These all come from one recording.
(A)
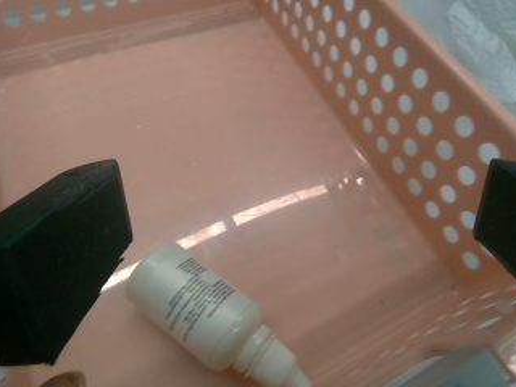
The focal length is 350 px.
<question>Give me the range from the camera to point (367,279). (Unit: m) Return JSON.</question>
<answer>{"estimate_m": 0.174}</answer>
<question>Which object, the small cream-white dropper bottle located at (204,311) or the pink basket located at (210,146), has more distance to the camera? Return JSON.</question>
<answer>{"estimate": "pink basket"}</answer>
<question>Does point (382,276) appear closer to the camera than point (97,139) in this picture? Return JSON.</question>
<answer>{"estimate": true}</answer>
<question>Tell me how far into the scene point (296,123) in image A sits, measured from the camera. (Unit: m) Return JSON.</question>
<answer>{"estimate_m": 0.223}</answer>
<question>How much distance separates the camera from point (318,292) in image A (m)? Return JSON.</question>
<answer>{"estimate_m": 0.171}</answer>
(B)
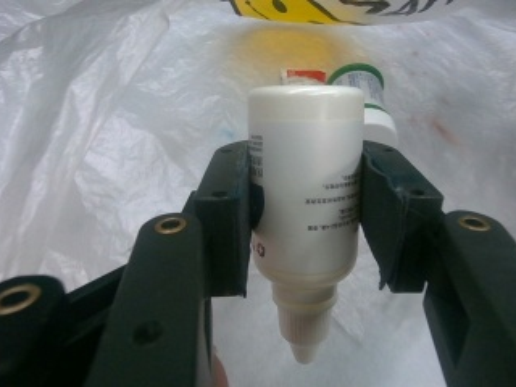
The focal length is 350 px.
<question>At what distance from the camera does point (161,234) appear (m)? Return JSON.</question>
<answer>{"estimate_m": 0.069}</answer>
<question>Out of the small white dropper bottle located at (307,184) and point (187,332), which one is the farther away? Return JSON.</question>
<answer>{"estimate": "small white dropper bottle located at (307,184)"}</answer>
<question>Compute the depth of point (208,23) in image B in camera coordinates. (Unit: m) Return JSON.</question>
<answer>{"estimate_m": 0.291}</answer>
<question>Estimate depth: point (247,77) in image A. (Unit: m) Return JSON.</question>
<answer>{"estimate_m": 0.241}</answer>
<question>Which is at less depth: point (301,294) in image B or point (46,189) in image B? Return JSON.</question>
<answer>{"estimate": "point (301,294) in image B"}</answer>
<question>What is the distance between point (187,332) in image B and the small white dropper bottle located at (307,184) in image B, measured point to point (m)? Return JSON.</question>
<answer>{"estimate_m": 0.046}</answer>
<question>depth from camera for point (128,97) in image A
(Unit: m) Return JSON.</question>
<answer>{"estimate_m": 0.230}</answer>
